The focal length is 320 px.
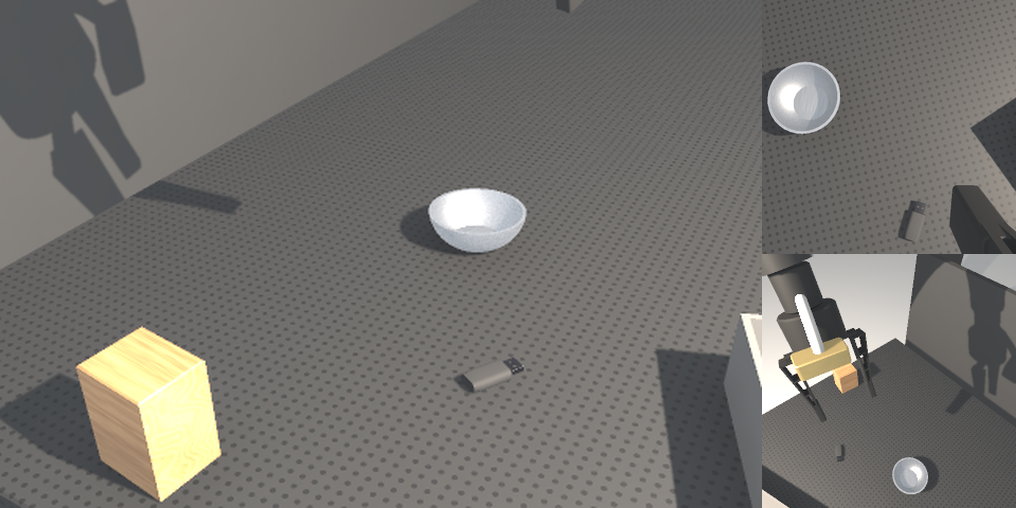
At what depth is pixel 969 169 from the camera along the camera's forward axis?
0.374 meters

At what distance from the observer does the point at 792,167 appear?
38.6cm

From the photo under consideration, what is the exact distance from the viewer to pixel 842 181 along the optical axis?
1.247 feet

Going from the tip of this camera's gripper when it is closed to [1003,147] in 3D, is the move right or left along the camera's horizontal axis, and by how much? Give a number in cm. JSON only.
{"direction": "right", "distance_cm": 15.3}

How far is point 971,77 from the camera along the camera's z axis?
1.282 ft

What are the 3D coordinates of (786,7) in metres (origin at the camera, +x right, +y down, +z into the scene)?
(-0.134, -0.157, 0.418)

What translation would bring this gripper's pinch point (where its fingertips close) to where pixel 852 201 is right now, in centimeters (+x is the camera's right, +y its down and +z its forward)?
(-2.5, 5.8, 25.7)

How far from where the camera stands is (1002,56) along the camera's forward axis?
39.2cm

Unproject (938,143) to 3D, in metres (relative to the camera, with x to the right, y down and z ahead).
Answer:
(0.059, 0.019, 0.381)

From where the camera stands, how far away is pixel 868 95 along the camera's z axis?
39.4 cm

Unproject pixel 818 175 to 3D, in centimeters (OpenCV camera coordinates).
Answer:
(-8.5, 5.8, 38.3)

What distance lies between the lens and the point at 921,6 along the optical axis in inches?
16.07

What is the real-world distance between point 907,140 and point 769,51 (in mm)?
212

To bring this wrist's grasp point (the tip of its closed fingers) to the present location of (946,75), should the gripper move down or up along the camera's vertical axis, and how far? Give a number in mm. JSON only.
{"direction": "up", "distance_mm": 93}

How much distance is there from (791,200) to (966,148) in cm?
21.7

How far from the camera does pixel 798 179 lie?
383mm

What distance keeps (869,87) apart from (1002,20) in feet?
0.612

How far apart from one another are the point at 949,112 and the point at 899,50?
0.330 ft

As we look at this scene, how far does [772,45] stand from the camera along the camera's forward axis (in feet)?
1.350

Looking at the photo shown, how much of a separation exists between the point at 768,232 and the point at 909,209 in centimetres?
16.9

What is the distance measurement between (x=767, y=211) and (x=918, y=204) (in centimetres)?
18.0
